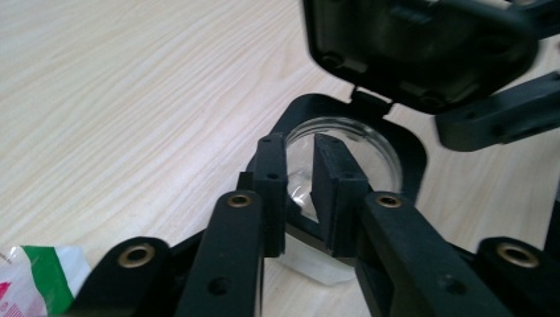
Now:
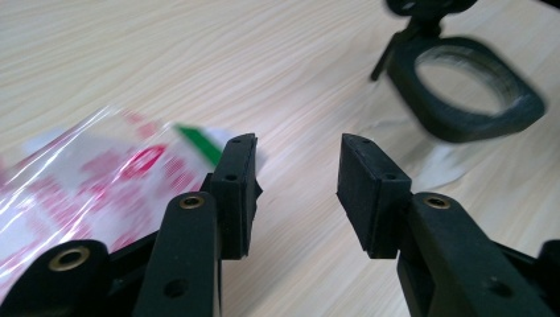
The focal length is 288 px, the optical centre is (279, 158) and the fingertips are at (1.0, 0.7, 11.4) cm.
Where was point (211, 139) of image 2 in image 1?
[62, 268]
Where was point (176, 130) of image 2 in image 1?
[23, 256]
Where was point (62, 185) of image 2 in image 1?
out of view
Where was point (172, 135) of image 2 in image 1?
[17, 266]
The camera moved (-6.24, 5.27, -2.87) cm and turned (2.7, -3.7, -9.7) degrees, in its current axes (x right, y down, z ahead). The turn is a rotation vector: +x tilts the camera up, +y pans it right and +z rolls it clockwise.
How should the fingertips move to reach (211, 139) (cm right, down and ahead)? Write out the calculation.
Match in image 1: (62, 268)
Lens distortion: small
Without the rotation = (62, 268) rotated by (-2.7, 3.7, 9.7) degrees = (71, 242)
Parallax in x = 71 - 211 = -140 px
Pixels from centre = 71 - 279 = -208 px
Depth = (focal length * move right - pixels from centre * move ahead) / parallax = (288 * (-6.24) - (-208) * (-2.87)) / (-140) = (-1797.12 - 596.96) / (-140) = -2394.08 / (-140) = 17.1 cm
Right of the camera = (x - centre x) * depth / focal length = (211 - 279) * 17.1 / 288 = -4.0 cm
Down from the camera = (y - centre y) * depth / focal length = (139 - 158) * 17.1 / 288 = -1.1 cm
From the fingertips = (right, down, depth) - fingertips = (-4.0, -1.1, 17.1) - (1.0, 0.7, 11.4) = (-5.0, -1.8, 5.7) cm
Between the fingers? no
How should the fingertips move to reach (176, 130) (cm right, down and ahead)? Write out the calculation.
Match in image 1: (23, 256)
Lens distortion: small
Without the rotation = (23, 256) rotated by (-2.7, 3.7, 9.7) degrees = (38, 224)
Parallax in x = 38 - 176 = -138 px
Pixels from centre = 38 - 279 = -241 px
Depth = (focal length * move right - pixels from centre * move ahead) / parallax = (288 * (-6.24) - (-241) * (-2.87)) / (-138) = (-1797.12 - 691.67) / (-138) = -2488.79 / (-138) = 18.0 cm
Right of the camera = (x - centre x) * depth / focal length = (176 - 279) * 18.0 / 288 = -6.4 cm
Down from the camera = (y - centre y) * depth / focal length = (130 - 158) * 18.0 / 288 = -1.8 cm
From the fingertips = (right, down, depth) - fingertips = (-6.4, -1.8, 18.0) - (1.0, 0.7, 11.4) = (-7.4, -2.5, 6.6) cm
Between the fingers? no
